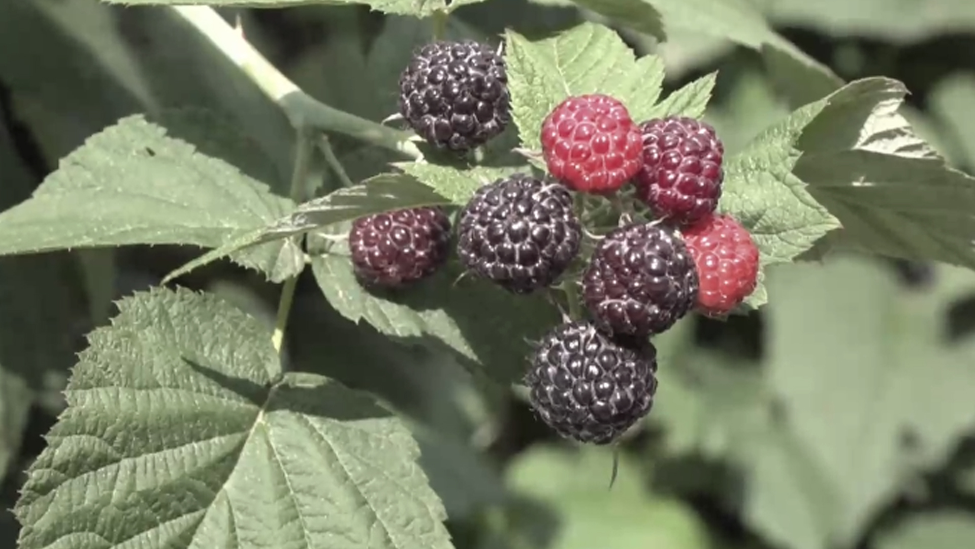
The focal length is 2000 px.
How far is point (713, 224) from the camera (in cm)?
19.8
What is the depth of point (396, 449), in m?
0.214
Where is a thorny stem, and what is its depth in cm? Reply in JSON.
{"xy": [286, 88], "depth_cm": 22.6}
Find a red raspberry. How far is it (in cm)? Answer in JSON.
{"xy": [681, 169], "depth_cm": 19.2}
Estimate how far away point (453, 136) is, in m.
0.208
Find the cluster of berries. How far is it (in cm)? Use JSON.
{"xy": [554, 233], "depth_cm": 19.2}
